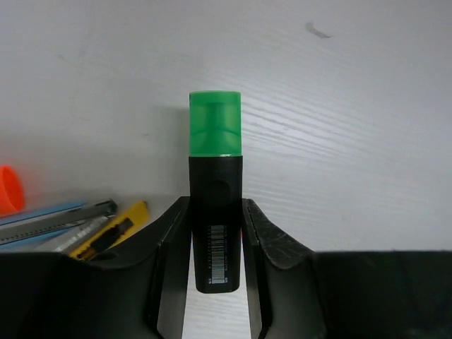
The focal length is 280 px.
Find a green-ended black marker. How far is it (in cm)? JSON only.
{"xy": [215, 123], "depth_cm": 12.9}
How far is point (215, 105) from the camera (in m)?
0.128
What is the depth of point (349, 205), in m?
0.199
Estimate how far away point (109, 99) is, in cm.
16.3
